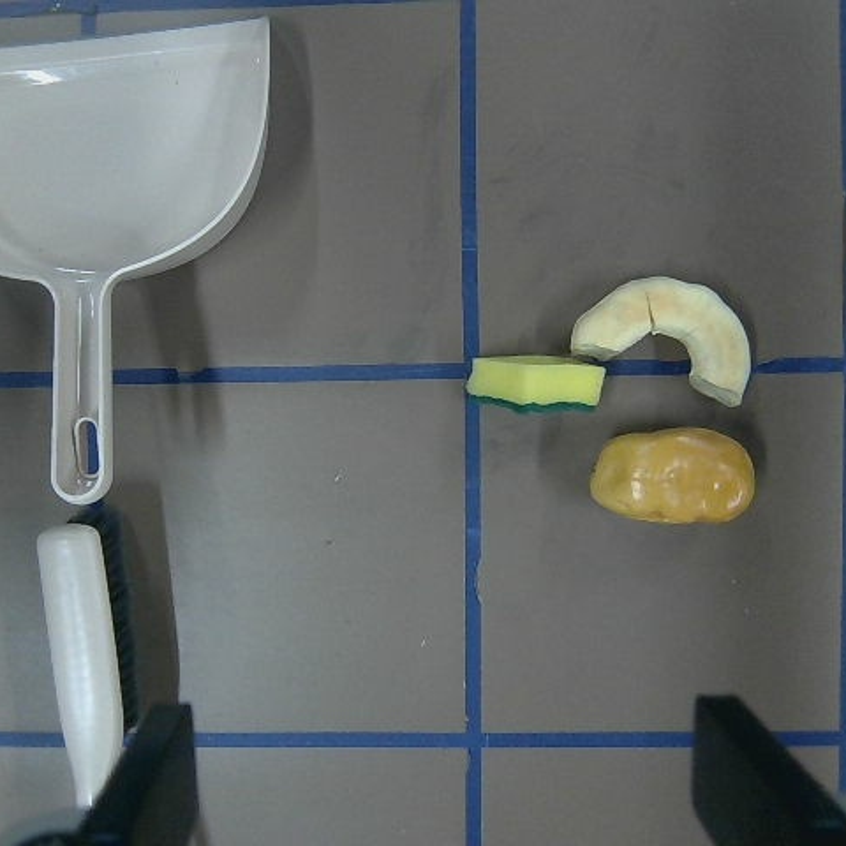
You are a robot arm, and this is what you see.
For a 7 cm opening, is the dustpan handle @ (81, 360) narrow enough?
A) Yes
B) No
A
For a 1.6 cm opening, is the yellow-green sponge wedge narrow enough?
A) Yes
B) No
B
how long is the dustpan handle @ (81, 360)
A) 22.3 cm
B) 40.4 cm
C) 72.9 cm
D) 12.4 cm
D
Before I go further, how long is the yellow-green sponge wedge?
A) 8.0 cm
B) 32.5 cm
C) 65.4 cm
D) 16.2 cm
A
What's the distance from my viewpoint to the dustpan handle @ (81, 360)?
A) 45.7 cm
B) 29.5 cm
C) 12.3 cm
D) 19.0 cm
A
